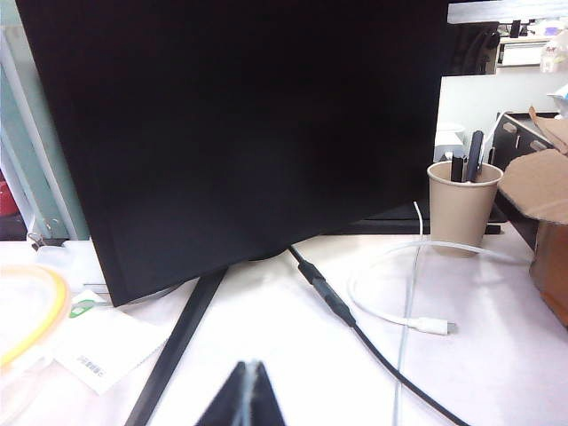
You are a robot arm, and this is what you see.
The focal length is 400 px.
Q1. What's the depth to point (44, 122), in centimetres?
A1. About 40.8 centimetres from the camera.

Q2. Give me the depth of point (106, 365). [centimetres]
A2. That's 33.1 centimetres.

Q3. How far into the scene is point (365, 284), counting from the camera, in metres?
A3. Depth: 0.418 metres.

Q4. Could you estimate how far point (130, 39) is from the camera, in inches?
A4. Roughly 10.5 inches from the viewpoint.

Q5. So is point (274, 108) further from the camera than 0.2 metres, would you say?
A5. yep

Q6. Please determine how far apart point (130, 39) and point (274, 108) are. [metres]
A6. Roughly 0.120 metres in a straight line.

